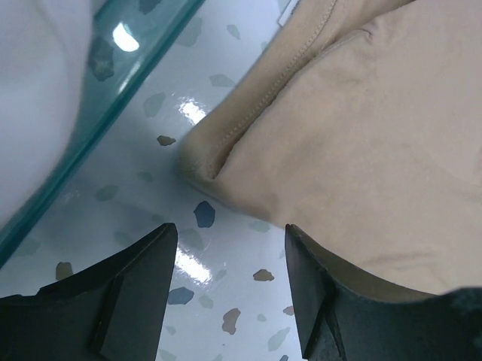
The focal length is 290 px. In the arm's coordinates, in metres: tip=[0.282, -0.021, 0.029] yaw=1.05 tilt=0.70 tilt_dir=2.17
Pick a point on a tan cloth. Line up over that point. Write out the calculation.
Tan cloth: pixel (362, 154)
Going straight down, the gripper lands at: (218, 218)
Gap right in the picture: about 0.099 m
Gap up in the picture: about 0.033 m
Picture right, in the arm's axes = (cos(yaw), sin(yaw)) = (cos(1.05), sin(1.05)) = (0.498, 0.867)
Picture up, in the arm's axes = (-sin(yaw), cos(yaw)) = (-0.867, 0.498)
Move = gap right * picture right + gap up * picture up = 0.099 * (0.498, 0.867) + 0.033 * (-0.867, 0.498) = (0.021, 0.102) m
New position = tip + move = (0.282, -0.021) + (0.021, 0.102) = (0.303, 0.081) m
Distance to move = sqrt(0.021^2 + 0.102^2) = 0.104 m
Lined up before moving (within 0.02 m)? 0.104 >= 0.02, so no
